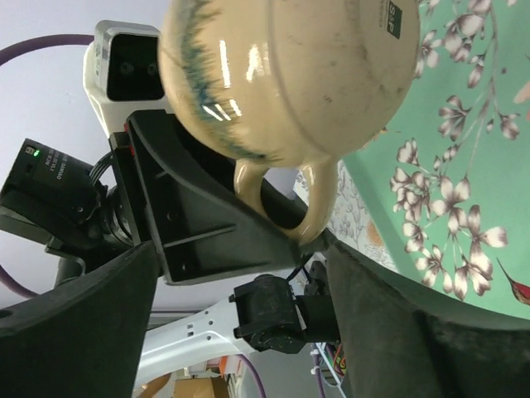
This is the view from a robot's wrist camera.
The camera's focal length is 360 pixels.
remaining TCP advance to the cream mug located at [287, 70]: 2.2 centimetres
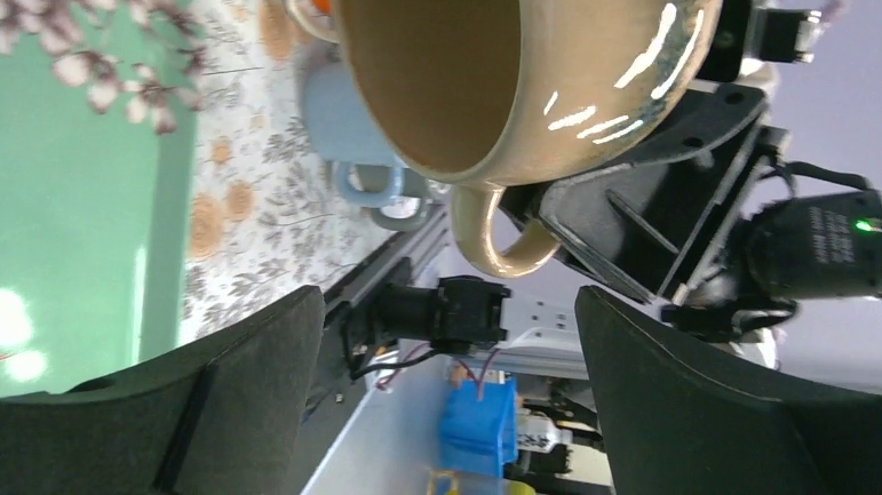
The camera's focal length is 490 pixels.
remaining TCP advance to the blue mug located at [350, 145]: 25.1 centimetres
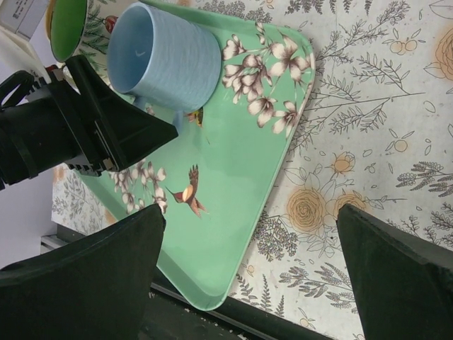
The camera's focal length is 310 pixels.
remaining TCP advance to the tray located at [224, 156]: 15.1 centimetres
